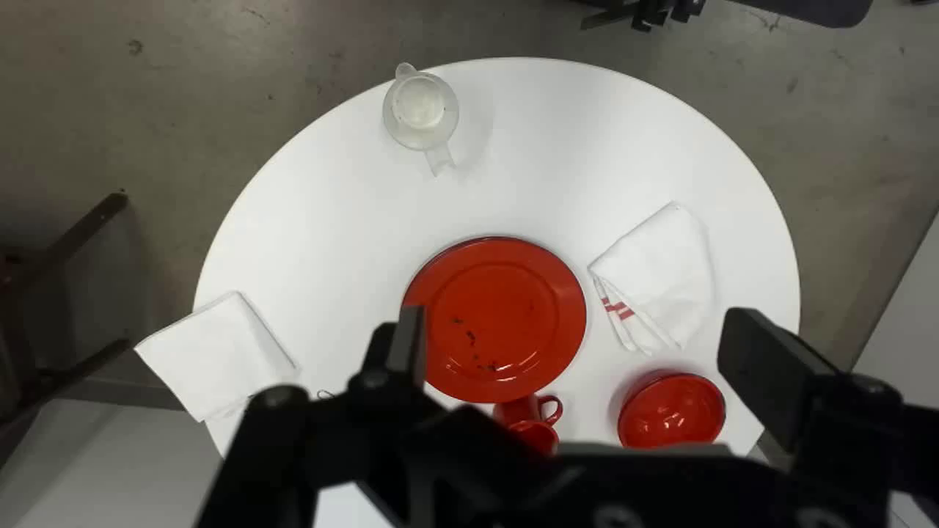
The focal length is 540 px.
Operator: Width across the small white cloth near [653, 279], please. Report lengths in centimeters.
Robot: Approx. 16.7 cm.
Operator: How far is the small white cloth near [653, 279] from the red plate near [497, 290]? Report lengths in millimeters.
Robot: Approx. 226 mm.
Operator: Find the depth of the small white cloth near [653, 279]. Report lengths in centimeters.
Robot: Approx. 76.9 cm.
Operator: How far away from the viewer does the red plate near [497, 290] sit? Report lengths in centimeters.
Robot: Approx. 75.1 cm.
